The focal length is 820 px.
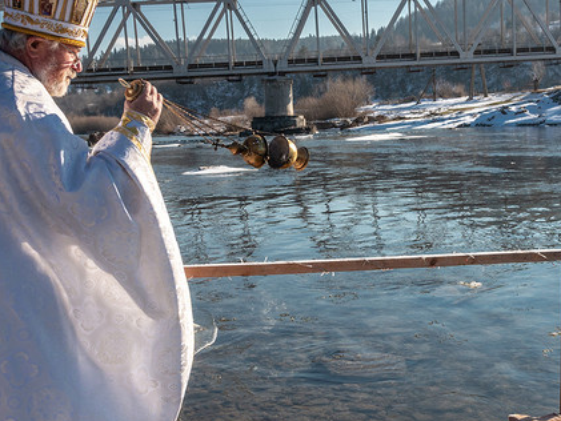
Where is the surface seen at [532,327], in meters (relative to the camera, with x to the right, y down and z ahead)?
(2.38, 1.10, 7.49)

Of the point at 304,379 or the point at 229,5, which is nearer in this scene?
the point at 304,379

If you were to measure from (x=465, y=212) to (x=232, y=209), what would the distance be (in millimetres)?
5482

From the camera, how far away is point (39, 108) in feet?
8.63

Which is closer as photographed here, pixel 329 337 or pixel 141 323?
pixel 141 323

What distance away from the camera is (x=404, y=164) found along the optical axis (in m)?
28.7

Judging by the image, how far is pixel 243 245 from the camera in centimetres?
1378

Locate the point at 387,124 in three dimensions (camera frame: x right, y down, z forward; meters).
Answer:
(7.78, -6.21, 59.46)

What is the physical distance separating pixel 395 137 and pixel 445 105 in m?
26.2

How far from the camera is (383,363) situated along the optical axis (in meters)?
6.73

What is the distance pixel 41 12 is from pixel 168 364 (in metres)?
1.21

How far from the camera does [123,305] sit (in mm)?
2775

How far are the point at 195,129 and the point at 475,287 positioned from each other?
5710 millimetres

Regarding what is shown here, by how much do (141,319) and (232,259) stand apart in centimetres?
955

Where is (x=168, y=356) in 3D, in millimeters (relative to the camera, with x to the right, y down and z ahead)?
(-372, 493, 2795)

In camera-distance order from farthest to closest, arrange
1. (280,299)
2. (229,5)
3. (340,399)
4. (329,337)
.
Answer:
(229,5), (280,299), (329,337), (340,399)

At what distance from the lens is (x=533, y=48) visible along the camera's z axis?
6316 centimetres

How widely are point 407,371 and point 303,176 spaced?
66.6ft

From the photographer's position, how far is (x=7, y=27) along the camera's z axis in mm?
2827

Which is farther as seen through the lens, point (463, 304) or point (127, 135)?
point (463, 304)

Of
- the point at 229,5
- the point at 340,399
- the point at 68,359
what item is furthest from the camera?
the point at 229,5

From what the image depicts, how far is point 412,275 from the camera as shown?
410 inches

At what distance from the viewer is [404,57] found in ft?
211
